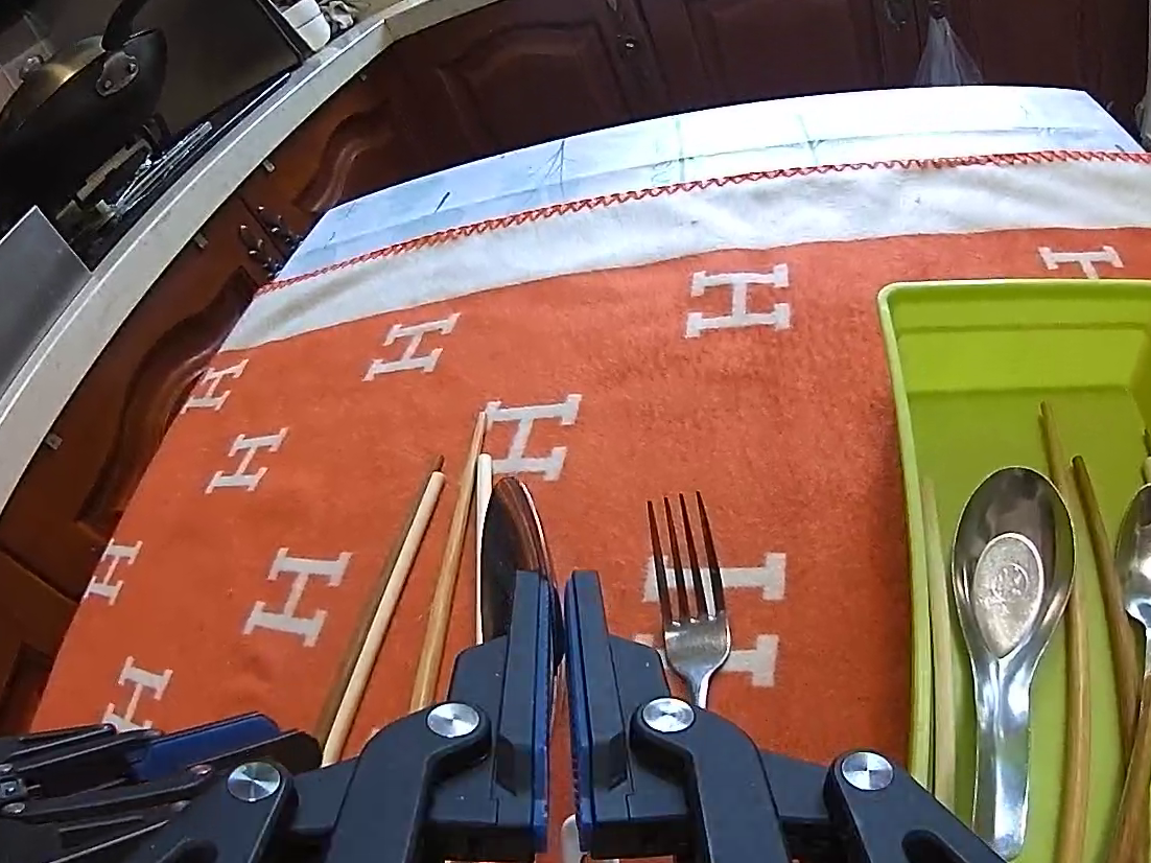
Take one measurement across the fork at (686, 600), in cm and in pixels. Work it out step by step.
Actual size ≈ 2.0 cm
Edge pixels: (660, 604), (722, 596)
Size in pixels = sqrt((722 - 660)^2 + (604 - 596)^2) = 63 px
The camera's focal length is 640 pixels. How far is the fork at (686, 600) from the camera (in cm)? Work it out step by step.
Distance = focal length * actual size / size in pixels = 640 * 2.0 / 63 = 20.3 cm
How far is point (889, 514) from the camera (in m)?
0.188
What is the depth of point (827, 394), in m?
0.227
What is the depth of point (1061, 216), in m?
0.233
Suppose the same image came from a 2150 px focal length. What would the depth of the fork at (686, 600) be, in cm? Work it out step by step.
Distance = focal length * actual size / size in pixels = 2150 * 2.0 / 63 = 68.3 cm
